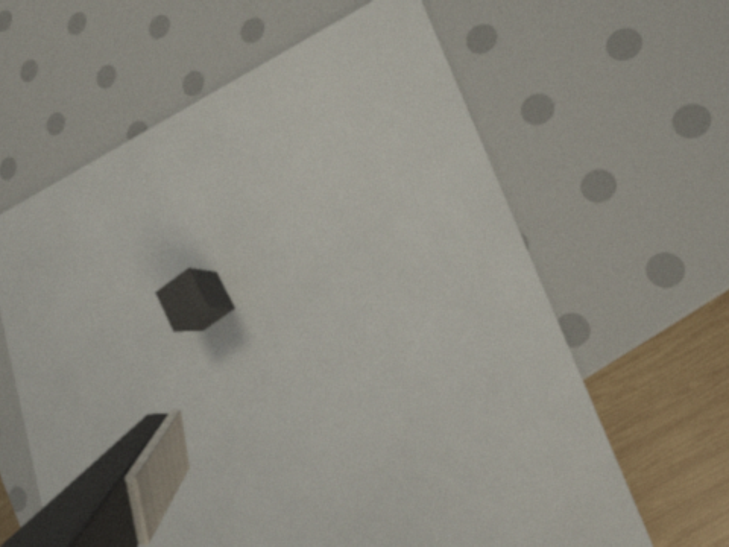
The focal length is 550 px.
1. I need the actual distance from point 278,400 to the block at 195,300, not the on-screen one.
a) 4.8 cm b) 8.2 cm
b
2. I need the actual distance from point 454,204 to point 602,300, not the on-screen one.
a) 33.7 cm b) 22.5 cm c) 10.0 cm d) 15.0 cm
c
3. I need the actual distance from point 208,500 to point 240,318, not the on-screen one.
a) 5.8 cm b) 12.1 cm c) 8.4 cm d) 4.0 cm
b
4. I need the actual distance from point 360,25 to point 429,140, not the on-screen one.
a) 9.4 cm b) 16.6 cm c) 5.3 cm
a
